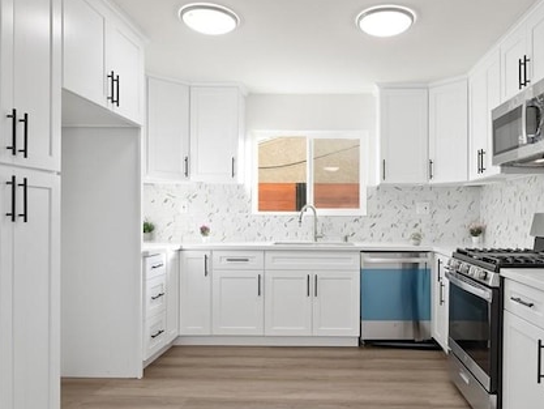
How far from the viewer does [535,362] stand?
204 cm

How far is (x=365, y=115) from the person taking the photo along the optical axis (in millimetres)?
4826

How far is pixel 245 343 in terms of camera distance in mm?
4319

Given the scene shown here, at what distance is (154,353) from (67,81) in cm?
221

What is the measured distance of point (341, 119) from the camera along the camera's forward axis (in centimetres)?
486

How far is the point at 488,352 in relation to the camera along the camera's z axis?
2.47 meters

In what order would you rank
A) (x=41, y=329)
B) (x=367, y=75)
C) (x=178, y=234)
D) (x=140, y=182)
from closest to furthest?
(x=41, y=329) → (x=140, y=182) → (x=367, y=75) → (x=178, y=234)

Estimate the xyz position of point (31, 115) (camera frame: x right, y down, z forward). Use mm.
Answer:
(-1043, -388, 2224)

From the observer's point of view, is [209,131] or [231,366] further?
[209,131]

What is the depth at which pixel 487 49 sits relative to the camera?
3.38m

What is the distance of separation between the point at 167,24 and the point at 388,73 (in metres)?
1.87

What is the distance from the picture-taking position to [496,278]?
243 centimetres

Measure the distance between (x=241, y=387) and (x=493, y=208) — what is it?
2.70 meters

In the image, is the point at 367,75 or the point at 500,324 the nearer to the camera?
the point at 500,324

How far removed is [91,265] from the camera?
350cm

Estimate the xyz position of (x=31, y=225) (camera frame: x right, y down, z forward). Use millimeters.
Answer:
(-1054, 93, 2246)

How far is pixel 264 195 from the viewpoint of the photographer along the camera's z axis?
16.4ft

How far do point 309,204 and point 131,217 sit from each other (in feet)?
6.54

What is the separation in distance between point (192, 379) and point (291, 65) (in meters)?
2.53

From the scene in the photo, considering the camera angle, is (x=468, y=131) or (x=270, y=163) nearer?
(x=468, y=131)

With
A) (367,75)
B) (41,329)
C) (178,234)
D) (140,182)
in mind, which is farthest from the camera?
(178,234)

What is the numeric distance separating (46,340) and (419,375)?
8.00 feet

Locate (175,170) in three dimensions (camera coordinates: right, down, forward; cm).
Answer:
(-85, -30, 441)
